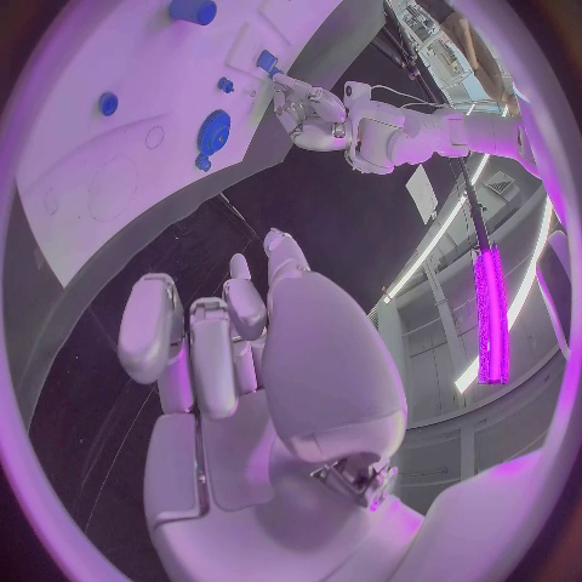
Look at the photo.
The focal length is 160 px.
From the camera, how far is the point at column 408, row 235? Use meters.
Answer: 0.976
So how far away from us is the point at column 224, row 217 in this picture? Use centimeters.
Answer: 89.2
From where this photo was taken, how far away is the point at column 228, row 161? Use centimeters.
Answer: 30.6
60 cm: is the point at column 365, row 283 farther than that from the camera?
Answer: Yes.
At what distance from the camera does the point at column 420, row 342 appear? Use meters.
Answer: 2.223
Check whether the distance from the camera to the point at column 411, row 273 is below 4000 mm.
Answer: Yes.
